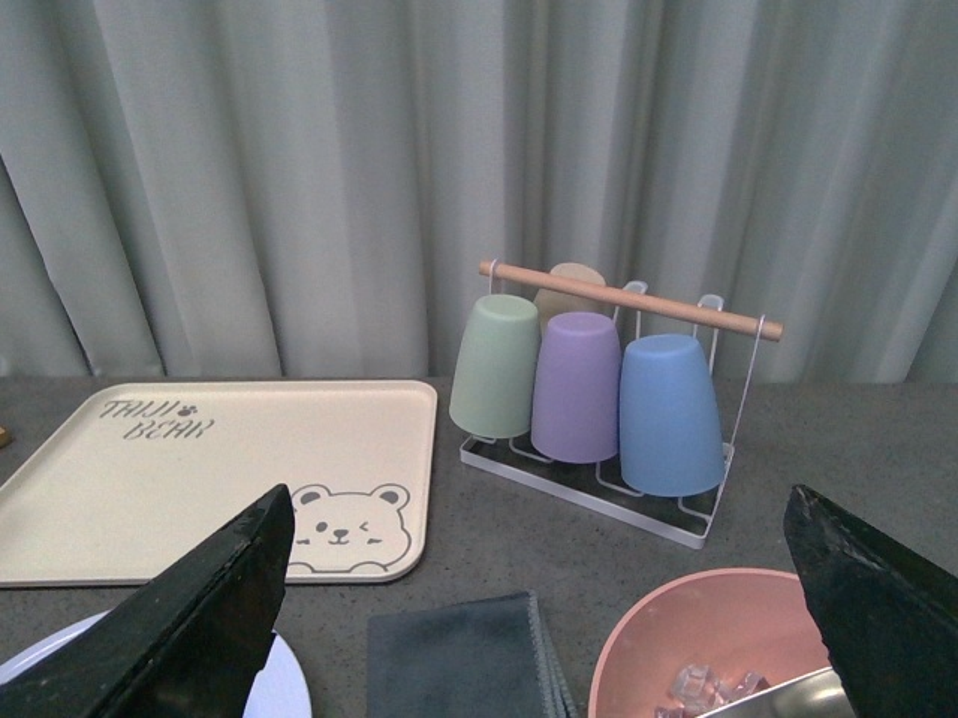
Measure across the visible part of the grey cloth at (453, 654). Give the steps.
Actual size ≈ 12.0 cm
Edge pixels: (368, 654), (554, 654)
Size in the image = 554 − 368 = 186 px
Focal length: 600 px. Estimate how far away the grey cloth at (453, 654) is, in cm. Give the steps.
Depth = focal length × actual size ÷ size in the image = 600 × 12.0 ÷ 186 = 38.7 cm
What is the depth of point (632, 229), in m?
0.665
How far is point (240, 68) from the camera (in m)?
0.556
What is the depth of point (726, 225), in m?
0.633
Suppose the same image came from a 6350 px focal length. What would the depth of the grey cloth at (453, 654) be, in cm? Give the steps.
Depth = focal length × actual size ÷ size in the image = 6350 × 12.0 ÷ 186 = 409.7 cm
